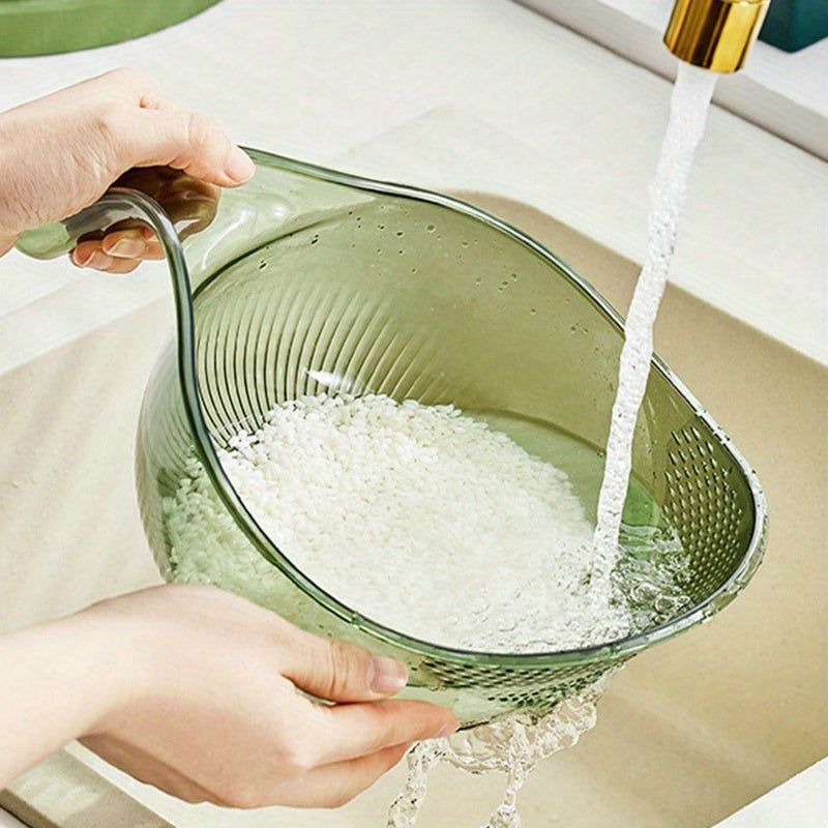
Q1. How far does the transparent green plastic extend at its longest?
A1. 260 millimeters.

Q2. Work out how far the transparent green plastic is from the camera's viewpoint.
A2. 832 millimeters.

